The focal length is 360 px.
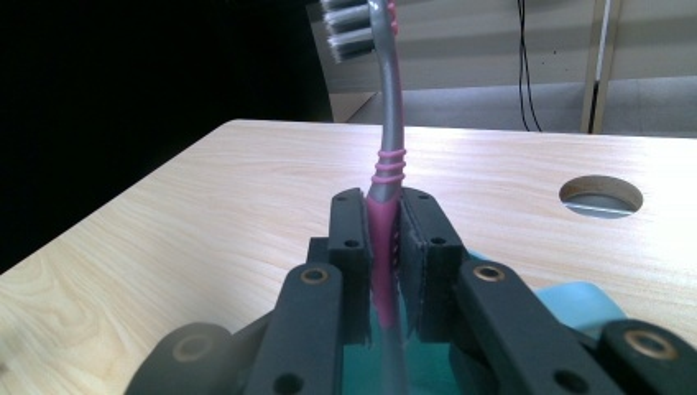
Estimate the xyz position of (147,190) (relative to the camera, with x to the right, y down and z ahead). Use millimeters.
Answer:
(-278, -10, 493)

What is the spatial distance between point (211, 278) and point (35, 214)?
1069 mm

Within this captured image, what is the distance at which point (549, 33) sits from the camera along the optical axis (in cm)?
108.8

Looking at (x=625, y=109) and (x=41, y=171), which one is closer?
(x=41, y=171)

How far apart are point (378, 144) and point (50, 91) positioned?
1.045 metres

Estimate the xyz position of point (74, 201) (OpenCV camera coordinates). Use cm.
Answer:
(-83.1, 1.4, 107.9)

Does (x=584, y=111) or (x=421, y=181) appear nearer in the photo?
(x=421, y=181)

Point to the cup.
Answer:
[574, 300]

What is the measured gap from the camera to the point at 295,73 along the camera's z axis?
1.296 meters

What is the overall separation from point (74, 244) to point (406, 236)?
489 mm

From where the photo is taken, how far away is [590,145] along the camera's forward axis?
30.1 centimetres

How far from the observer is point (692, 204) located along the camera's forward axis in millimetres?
229

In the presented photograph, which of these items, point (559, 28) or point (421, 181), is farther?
point (559, 28)

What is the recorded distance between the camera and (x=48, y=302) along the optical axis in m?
0.352

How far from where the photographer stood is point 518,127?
54.75 inches

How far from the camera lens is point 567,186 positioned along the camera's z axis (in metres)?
0.277

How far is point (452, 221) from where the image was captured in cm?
28.0

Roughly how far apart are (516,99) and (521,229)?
4.937ft
